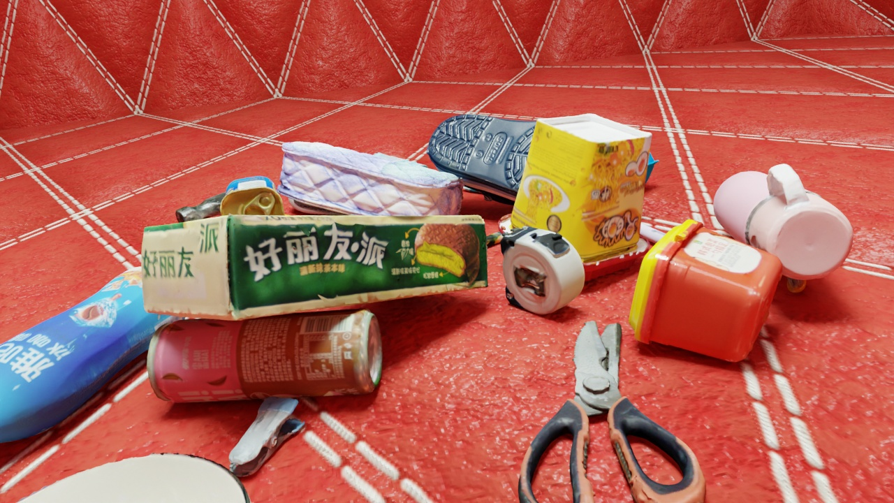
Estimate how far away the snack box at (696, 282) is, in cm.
44.7
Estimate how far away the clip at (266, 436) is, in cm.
38.5
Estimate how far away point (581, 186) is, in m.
0.52
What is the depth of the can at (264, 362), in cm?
43.7
